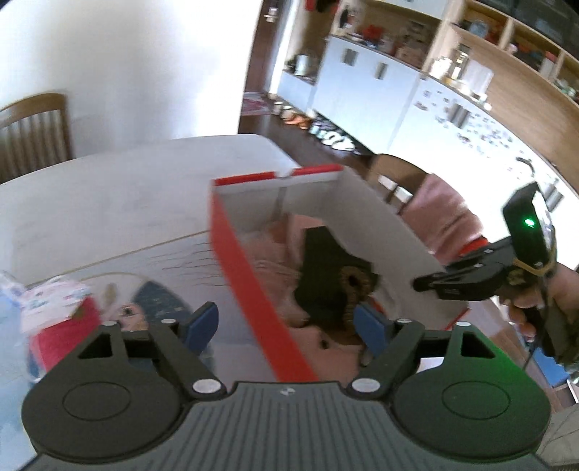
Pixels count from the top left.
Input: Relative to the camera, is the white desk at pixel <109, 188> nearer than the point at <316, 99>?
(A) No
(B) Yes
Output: B
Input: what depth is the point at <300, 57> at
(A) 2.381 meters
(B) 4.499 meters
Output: A
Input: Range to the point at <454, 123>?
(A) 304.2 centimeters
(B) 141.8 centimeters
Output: B
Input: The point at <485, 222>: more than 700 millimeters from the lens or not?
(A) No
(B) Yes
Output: B
